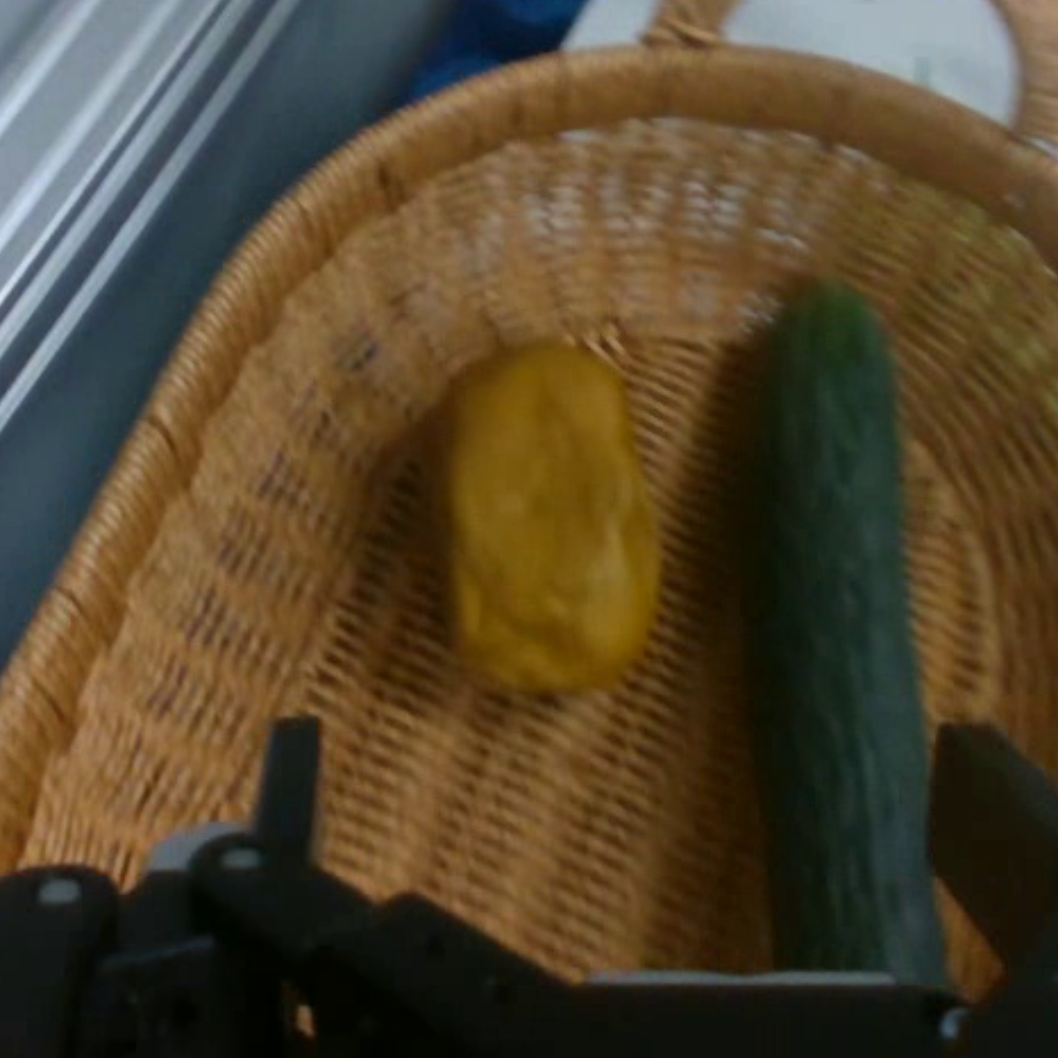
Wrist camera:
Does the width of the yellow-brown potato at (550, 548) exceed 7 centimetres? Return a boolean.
false
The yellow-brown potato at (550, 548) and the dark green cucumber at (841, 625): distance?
around 7.2 centimetres
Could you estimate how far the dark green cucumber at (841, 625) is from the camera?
around 33.1 centimetres
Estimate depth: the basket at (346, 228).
around 35.9 centimetres
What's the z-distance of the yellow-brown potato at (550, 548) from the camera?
around 32.9 centimetres
